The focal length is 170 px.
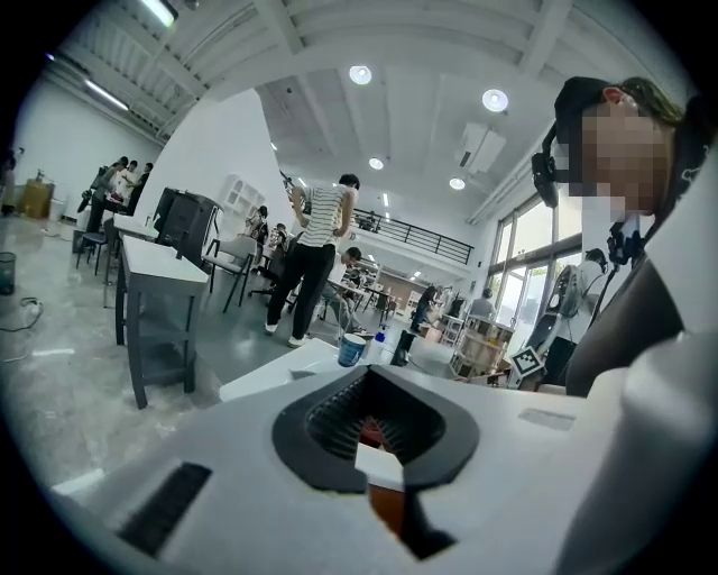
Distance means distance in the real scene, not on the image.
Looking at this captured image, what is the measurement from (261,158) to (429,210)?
6.223 meters

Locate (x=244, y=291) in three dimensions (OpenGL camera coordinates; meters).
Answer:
(-1.358, -0.098, -1.653)

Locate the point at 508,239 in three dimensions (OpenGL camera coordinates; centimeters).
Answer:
(435.9, 130.9, -417.0)

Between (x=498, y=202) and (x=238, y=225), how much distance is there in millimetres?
7160

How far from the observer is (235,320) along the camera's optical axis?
1342mm

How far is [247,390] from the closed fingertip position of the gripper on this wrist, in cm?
30.2

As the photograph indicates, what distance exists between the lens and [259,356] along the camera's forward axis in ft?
3.452

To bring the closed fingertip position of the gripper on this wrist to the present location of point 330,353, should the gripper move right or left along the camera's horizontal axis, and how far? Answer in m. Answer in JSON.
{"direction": "left", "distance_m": 0.128}

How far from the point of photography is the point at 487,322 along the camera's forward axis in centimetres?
196.7

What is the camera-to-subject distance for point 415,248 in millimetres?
6088

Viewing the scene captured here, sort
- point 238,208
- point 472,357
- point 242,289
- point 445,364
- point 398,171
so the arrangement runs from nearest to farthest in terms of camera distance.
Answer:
point 242,289 → point 472,357 → point 445,364 → point 238,208 → point 398,171

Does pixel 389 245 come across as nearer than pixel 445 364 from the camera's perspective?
No

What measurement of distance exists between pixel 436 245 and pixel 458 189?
2.193 metres

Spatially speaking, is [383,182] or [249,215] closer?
[249,215]

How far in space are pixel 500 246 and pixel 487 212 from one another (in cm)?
129.8

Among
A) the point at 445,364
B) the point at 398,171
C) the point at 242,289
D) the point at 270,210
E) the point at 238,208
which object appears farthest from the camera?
the point at 398,171

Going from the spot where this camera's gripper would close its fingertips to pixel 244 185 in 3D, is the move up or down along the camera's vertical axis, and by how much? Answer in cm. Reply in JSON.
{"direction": "up", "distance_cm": 209.5}

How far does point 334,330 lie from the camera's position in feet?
7.433

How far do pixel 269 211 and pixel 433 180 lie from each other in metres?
5.689

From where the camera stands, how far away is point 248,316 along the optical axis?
61.48 inches

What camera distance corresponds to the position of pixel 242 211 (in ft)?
9.957

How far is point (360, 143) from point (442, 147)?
3.052m

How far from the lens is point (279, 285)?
1.399m

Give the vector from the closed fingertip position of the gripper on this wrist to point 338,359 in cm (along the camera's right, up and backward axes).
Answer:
(-9.5, -19.4, -40.0)

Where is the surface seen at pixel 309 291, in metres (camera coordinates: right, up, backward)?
(-0.471, -0.073, -1.367)

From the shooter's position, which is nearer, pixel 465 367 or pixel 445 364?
pixel 465 367

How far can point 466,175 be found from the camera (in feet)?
14.763
